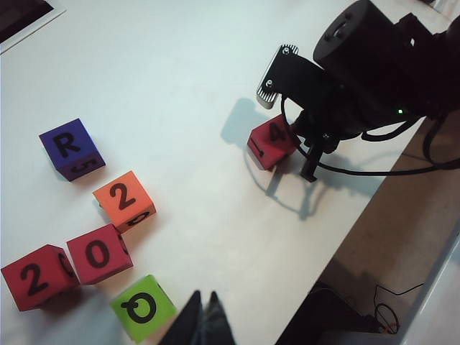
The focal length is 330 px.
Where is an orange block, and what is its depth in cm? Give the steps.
Position in the image: (123, 198)
Edge pixels: (112, 181), (138, 222)
Size in pixels = sqrt((138 - 112)^2 + (222 - 181)^2) = 49 px
Physical size: about 6.1 cm
Depth = focal length * physical size / size in pixels = 330 * 6.1 / 49 = 41.1 cm
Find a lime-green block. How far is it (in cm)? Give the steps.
Position in the image: (142, 308)
Edge pixels: (128, 287), (157, 328)
Size in pixels = sqrt((157 - 128)^2 + (328 - 287)^2) = 50 px
Physical size: about 5.3 cm
Depth = focal length * physical size / size in pixels = 330 * 5.3 / 50 = 35.0 cm
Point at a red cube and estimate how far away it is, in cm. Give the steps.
Position in the image: (99, 254)
Edge pixels: (89, 232), (108, 276)
Size in pixels = sqrt((108 - 89)^2 + (276 - 232)^2) = 48 px
Physical size: about 5.4 cm
Depth = focal length * physical size / size in pixels = 330 * 5.4 / 48 = 37.1 cm
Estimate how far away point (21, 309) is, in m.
0.335
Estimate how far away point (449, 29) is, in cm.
26.1
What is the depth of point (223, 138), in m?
0.488
